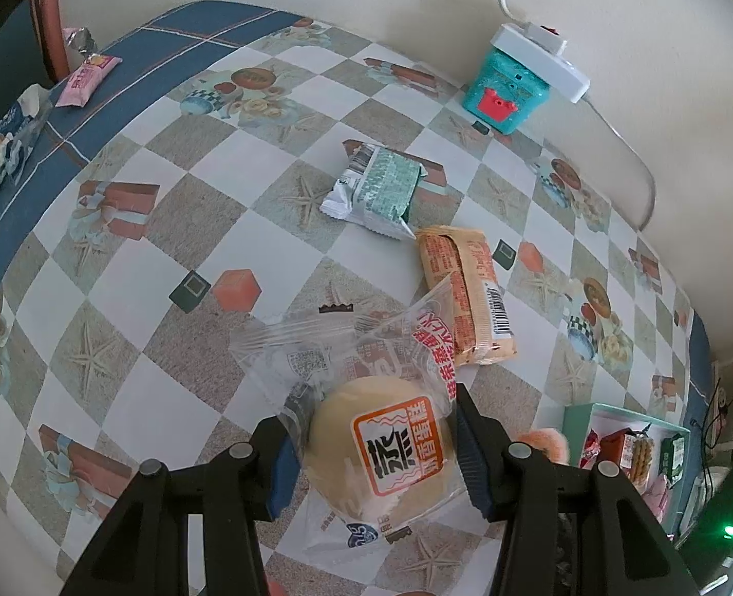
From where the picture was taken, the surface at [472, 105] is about 12 in away.
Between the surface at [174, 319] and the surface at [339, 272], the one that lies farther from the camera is the surface at [339, 272].
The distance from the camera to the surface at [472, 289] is 8 in.
